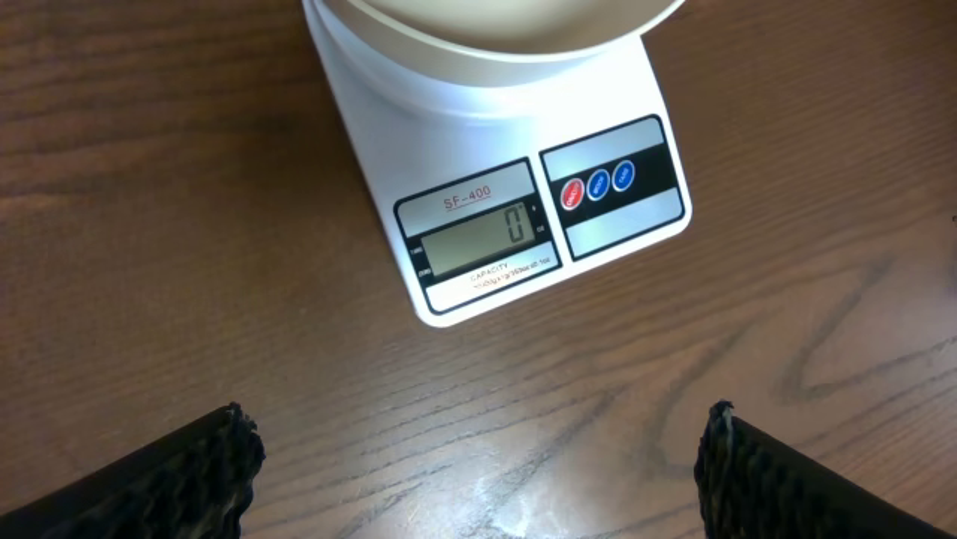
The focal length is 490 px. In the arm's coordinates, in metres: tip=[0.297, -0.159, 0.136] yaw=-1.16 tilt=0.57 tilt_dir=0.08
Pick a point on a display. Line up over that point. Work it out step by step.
Display: at (489, 234)
Going straight down, the gripper lands at: (418, 362)
Gap right in the picture ≈ 0.030 m
Gap up in the picture ≈ 0.060 m
Picture right, in the arm's axes = (cos(yaw), sin(yaw)) = (cos(-1.16), sin(-1.16)) = (0.399, -0.917)
Picture up, in the arm's axes = (-sin(yaw), cos(yaw)) = (0.917, 0.399)
Move = gap right * picture right + gap up * picture up = 0.030 * (0.399, -0.917) + 0.060 * (0.917, 0.399) = (0.067, -0.004) m
Target = tip + move = (0.297, -0.159) + (0.067, -0.004) = (0.364, -0.163) m
Distance to move = sqrt(0.067^2 + (-0.004)^2) = 0.067 m
Lined up before moving (within 0.02 m)? 0.067 >= 0.02, so no
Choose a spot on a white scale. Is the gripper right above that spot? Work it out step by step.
White scale: at (527, 174)
Going straight down, the gripper lands at: (418, 362)
Gap right in the picture ≈ 0.046 m
Gap up in the picture ≈ 0.089 m
Picture right, in the arm's axes = (cos(yaw), sin(yaw)) = (cos(-1.16), sin(-1.16)) = (0.399, -0.917)
Picture up, in the arm's axes = (-sin(yaw), cos(yaw)) = (0.917, 0.399)
Move = gap right * picture right + gap up * picture up = 0.046 * (0.399, -0.917) + 0.089 * (0.917, 0.399) = (0.100, -0.007) m
Target = tip + move = (0.297, -0.159) + (0.100, -0.007) = (0.397, -0.166) m
Distance to move = sqrt(0.100^2 + (-0.007)^2) = 0.100 m
Lined up (within 0.02 m)? 0.100 >= 0.02, so no
